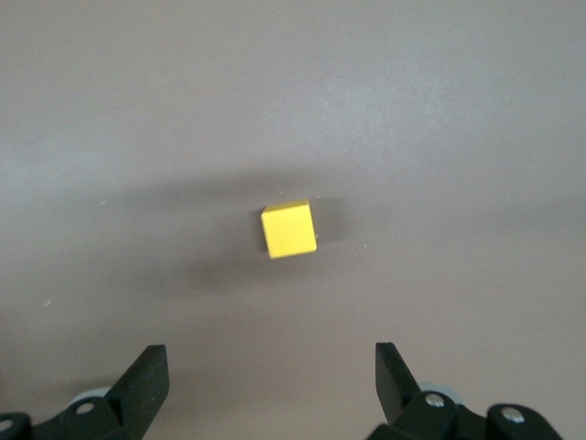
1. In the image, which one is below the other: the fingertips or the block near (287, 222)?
The fingertips
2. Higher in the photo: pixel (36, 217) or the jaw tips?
Pixel (36, 217)
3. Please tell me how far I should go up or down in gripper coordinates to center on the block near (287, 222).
34 mm up
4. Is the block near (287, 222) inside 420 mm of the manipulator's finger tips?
Yes
